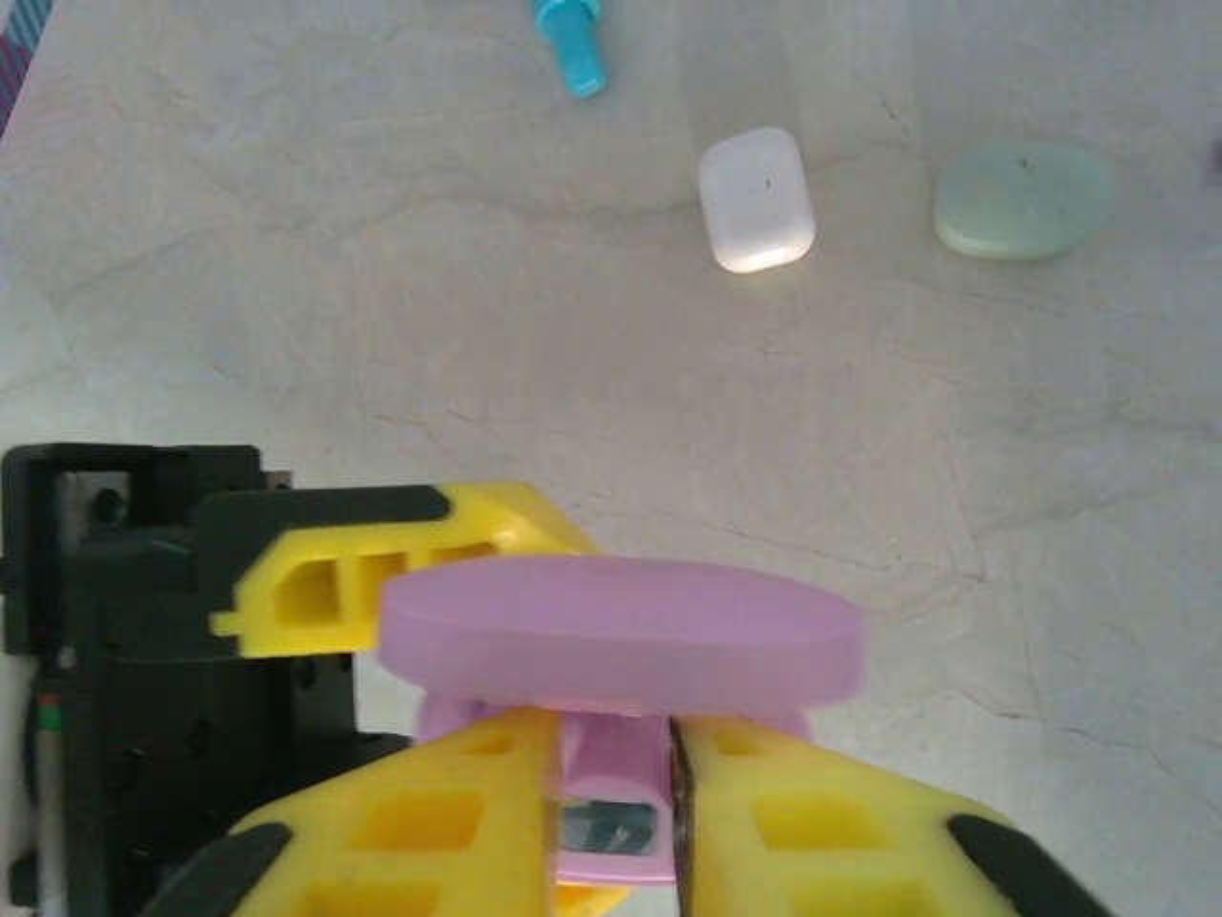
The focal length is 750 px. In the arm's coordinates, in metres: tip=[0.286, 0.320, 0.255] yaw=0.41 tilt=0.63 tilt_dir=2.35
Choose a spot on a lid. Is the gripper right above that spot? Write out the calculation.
Lid: at (621, 631)
Where the gripper would land: (640, 719)
Gap right in the image ≈ 0.006 m (measured parallel to the ground, though from here the point appears left of the landing spot)
Gap up in the image ≈ 0.016 m
Image right, in the arm's axes = (cos(yaw), sin(yaw)) = (cos(0.41), sin(0.41)) = (0.917, 0.399)
Image up, in the arm's axes = (-sin(yaw), cos(yaw)) = (-0.399, 0.917)
Move = gap right · image right + gap up · image up = 0.006 · (0.917, 0.399) + 0.016 · (-0.399, 0.917) = (-0.001, 0.017) m
New position = tip + move = (0.286, 0.320) + (-0.001, 0.017) = (0.285, 0.337) m
Length of the move = √((-0.001)² + 0.017²) = 0.017 m
Lined up (within 0.02 m)? 0.017 < 0.02, so yes
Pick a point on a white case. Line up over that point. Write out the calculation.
White case: at (757, 199)
Where the gripper would land: (640, 719)
Gap right in the image ≈ 0.009 m
Gap up in the image ≈ 0.171 m
Image right, in the arm's axes = (cos(yaw), sin(yaw)) = (cos(0.41), sin(0.41)) = (0.917, 0.399)
Image up, in the arm's axes = (-sin(yaw), cos(yaw)) = (-0.399, 0.917)
Move = gap right · image right + gap up · image up = 0.009 · (0.917, 0.399) + 0.171 · (-0.399, 0.917) = (-0.060, 0.160) m
New position = tip + move = (0.286, 0.320) + (-0.060, 0.160) = (0.226, 0.480) m
Length of the move = √((-0.060)² + 0.160²) = 0.171 m
Already lined up (within 0.02 m)? 0.171 ≥ 0.02, so no
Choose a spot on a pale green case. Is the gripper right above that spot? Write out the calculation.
Pale green case: at (1024, 197)
Where the gripper would land: (640, 719)
Gap right in the image ≈ 0.107 m
Gap up in the image ≈ 0.154 m
Image right, in the arm's axes = (cos(yaw), sin(yaw)) = (cos(0.41), sin(0.41)) = (0.917, 0.399)
Image up, in the arm's axes = (-sin(yaw), cos(yaw)) = (-0.399, 0.917)
Move = gap right · image right + gap up · image up = 0.107 · (0.917, 0.399) + 0.154 · (-0.399, 0.917) = (0.037, 0.184) m
New position = tip + move = (0.286, 0.320) + (0.037, 0.184) = (0.323, 0.504) m
Length of the move = √(0.037² + 0.184²) = 0.188 m
Lined up (within 0.02 m)? 0.188 ≥ 0.02, so no
